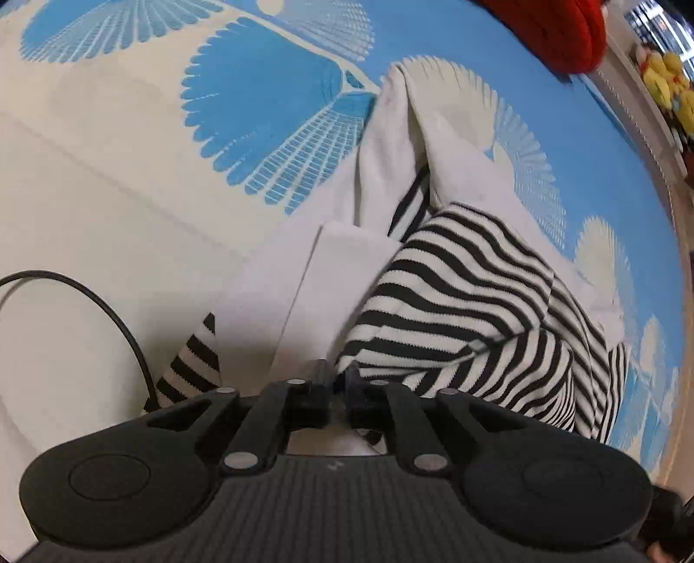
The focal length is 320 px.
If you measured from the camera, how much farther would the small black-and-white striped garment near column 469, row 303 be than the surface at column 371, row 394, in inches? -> 2.9 in
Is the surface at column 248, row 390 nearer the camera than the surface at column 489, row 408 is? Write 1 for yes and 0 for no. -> 0
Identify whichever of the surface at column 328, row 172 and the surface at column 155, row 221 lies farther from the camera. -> the surface at column 328, row 172
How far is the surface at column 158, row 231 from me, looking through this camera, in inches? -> 6.2 in
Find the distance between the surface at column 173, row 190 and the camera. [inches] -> 6.4 in
